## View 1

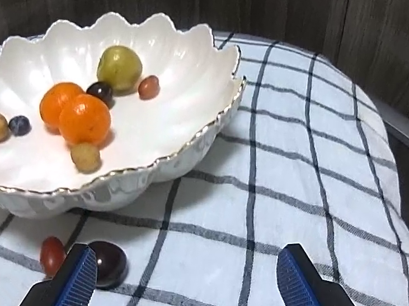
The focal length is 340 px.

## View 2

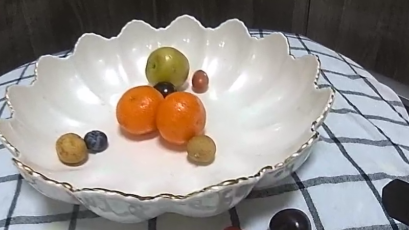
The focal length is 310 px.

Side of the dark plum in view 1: left.
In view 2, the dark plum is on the right.
